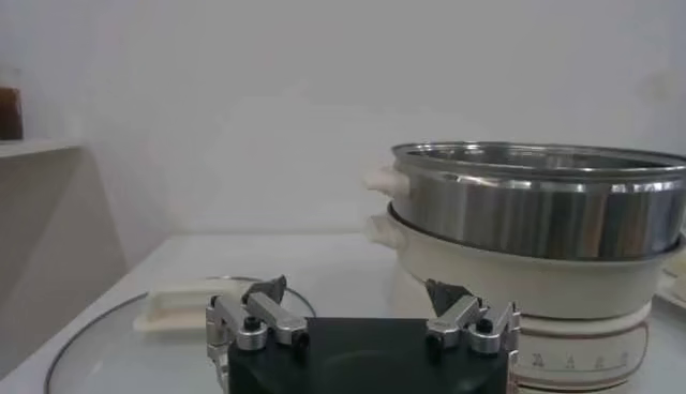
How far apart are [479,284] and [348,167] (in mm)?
469

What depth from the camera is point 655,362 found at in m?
0.402

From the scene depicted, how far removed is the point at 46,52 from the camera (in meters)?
0.660

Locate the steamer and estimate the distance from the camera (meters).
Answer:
[536, 209], 0.263 meters

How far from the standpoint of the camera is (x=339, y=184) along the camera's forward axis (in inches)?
29.32

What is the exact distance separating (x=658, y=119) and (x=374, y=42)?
62.5 cm

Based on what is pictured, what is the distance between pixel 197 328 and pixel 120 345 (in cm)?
9.3

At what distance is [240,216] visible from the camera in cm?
75.7

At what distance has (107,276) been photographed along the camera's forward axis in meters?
0.784

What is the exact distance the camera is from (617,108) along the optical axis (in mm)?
727

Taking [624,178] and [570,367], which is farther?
[570,367]

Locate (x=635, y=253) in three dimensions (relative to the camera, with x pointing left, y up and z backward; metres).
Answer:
(-0.220, -0.041, -0.265)

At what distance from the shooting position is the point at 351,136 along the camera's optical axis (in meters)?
0.721

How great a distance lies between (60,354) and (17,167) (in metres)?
0.507

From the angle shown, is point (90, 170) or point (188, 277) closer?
point (188, 277)

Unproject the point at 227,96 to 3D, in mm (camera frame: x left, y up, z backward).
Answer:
(230, 200, -693)

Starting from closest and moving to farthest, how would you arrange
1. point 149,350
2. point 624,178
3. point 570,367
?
point 624,178 < point 570,367 < point 149,350

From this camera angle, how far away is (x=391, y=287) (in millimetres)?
560
